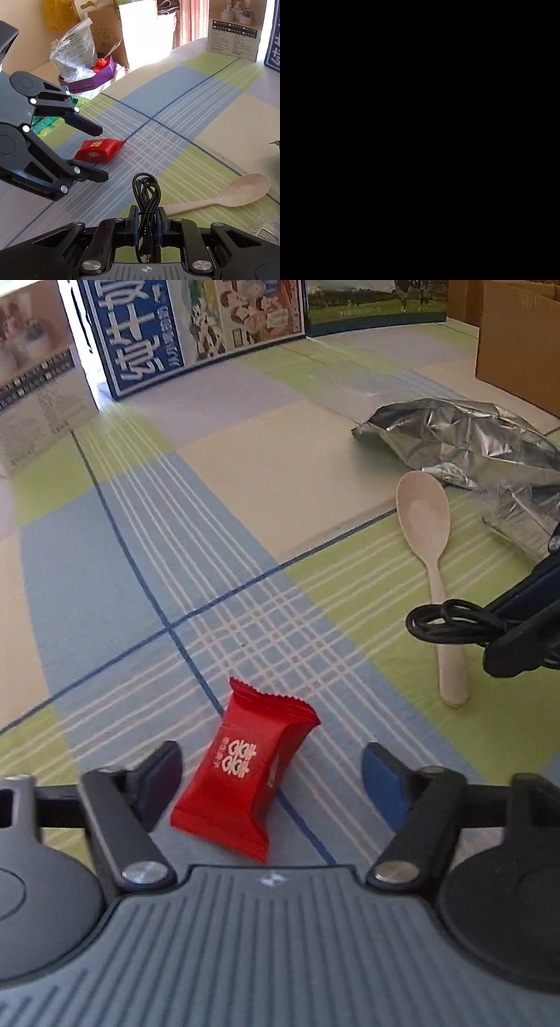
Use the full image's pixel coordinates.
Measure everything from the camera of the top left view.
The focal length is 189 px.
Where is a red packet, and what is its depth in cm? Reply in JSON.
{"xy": [107, 149], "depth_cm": 21.3}
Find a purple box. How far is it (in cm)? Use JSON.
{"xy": [96, 77], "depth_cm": 78.1}
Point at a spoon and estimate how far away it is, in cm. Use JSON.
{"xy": [243, 190], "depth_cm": 18.7}
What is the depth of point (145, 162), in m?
0.226
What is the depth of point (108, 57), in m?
0.858
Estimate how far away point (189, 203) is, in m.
0.191
